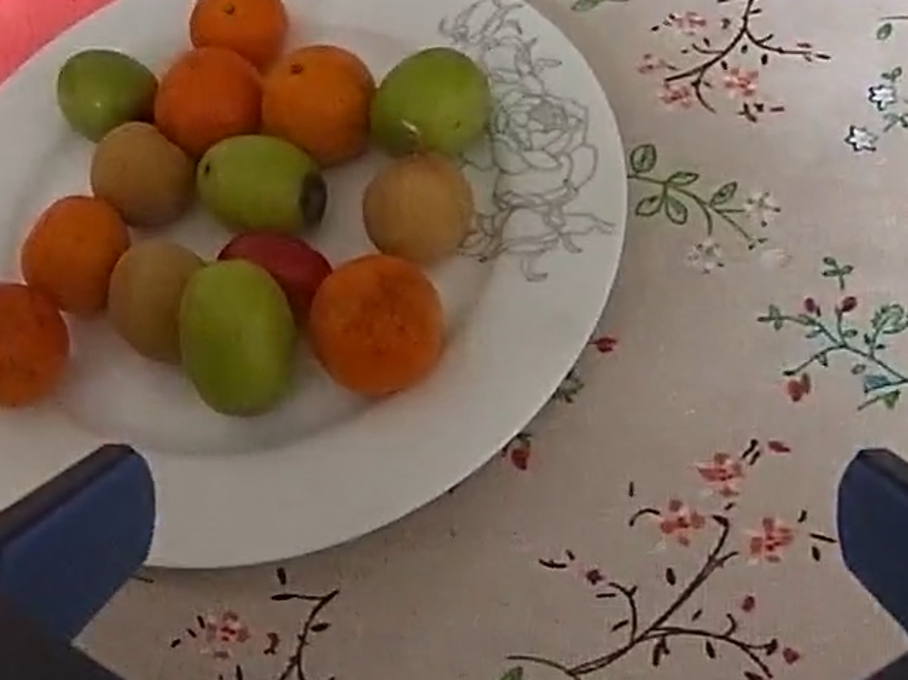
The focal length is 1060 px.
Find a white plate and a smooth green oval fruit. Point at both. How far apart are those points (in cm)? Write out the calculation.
White plate: pixel (322, 468), depth ~ 23.3 cm
Smooth green oval fruit: pixel (266, 185), depth ~ 26.6 cm
Offset in the image plane ~ 6.7 cm
Depth offset = 26.6 - 23.3 = 3.3 cm
Total distance = sqrt(offset in the image plane**2 + depth offset**2) = sqrt(6.7**2 + 3.3**2) = 7.5 cm
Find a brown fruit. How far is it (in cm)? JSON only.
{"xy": [140, 172], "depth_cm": 27.6}
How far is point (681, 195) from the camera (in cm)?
28.4
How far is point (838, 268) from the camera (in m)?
0.265
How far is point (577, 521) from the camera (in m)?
0.231
